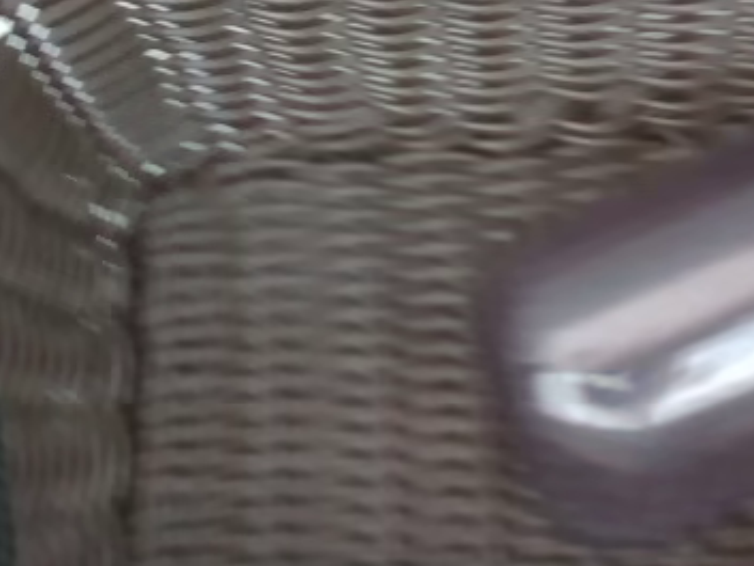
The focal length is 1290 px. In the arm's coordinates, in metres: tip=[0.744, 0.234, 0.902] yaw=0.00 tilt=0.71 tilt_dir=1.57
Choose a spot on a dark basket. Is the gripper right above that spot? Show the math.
Dark basket: at (206, 95)
Where the gripper would land: (405, 479)
Gap right in the picture ≈ -0.046 m
Gap up in the picture ≈ 0.084 m
Picture right, in the arm's axes = (cos(yaw), sin(yaw)) = (cos(0.00), sin(0.00)) = (1.000, 0.000)
Picture up, in the arm's axes = (-sin(yaw), cos(yaw)) = (0.000, 1.000)
Move = gap right × picture right + gap up × picture up = -0.046 × (1.000, 0.000) + 0.084 × (0.000, 1.000) = (-0.046, 0.084) m
Goal = tip + move = (0.744, 0.234) + (-0.046, 0.084) = (0.698, 0.318) m
Length of the move = √((-0.046)² + 0.084²) = 0.096 m
Lined up (within 0.02 m)? 0.096 ≥ 0.02, so no
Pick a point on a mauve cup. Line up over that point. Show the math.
Mauve cup: at (686, 342)
Where the gripper would land: (405, 479)
Gap right in the picture ≈ 0.050 m
Gap up in the picture ≈ 0.021 m
Picture right, in the arm's axes = (cos(yaw), sin(yaw)) = (cos(0.00), sin(0.00)) = (1.000, 0.000)
Picture up, in the arm's axes = (-sin(yaw), cos(yaw)) = (0.000, 1.000)
Move = gap right × picture right + gap up × picture up = 0.050 × (1.000, 0.000) + 0.021 × (0.000, 1.000) = (0.050, 0.021) m
Goal = tip + move = (0.744, 0.234) + (0.050, 0.021) = (0.794, 0.255) m
Length of the move = √(0.050² + 0.021²) = 0.054 m
Already lined up (within 0.02 m)? 0.054 ≥ 0.02, so no
